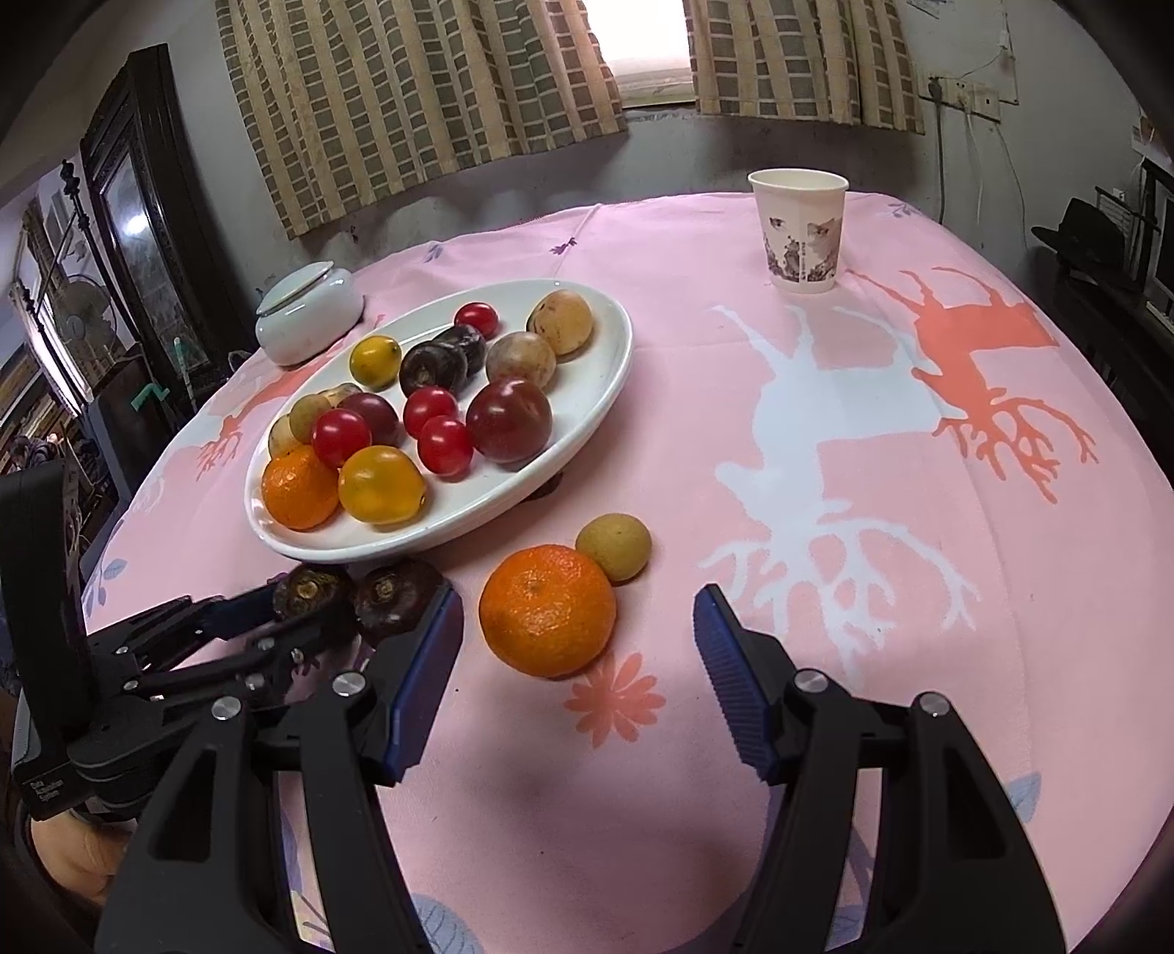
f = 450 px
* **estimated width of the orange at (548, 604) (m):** 0.04
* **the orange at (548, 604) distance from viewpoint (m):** 0.14
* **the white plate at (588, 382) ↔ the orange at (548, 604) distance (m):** 0.15
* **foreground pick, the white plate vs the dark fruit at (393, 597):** dark fruit
